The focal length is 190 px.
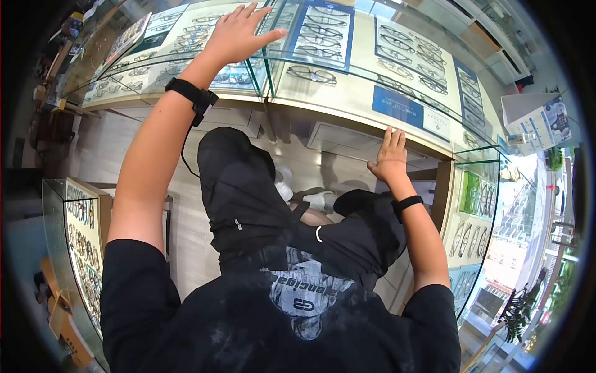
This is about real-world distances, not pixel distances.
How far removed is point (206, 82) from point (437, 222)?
0.745 m

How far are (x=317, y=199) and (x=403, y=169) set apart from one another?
51.7 cm

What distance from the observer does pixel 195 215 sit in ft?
3.877

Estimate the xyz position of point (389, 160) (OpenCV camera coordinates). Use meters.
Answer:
(0.239, -0.081, 0.447)

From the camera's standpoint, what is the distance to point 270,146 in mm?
1181

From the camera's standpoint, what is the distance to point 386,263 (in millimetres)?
489

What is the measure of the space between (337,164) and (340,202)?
386mm

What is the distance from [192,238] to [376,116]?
51.42 inches

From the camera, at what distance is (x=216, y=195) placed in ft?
1.556

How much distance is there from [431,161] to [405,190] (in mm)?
452

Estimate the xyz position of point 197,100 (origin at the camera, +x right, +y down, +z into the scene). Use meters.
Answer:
(-0.146, -0.133, 0.229)

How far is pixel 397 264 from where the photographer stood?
2.442 ft

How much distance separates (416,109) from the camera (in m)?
0.479

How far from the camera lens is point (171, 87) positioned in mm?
193

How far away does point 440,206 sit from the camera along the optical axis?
531 mm

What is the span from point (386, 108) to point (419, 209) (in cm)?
30.8

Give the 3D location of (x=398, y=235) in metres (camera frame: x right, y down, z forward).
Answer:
(0.315, 0.134, 0.519)

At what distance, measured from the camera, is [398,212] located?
41.7 centimetres
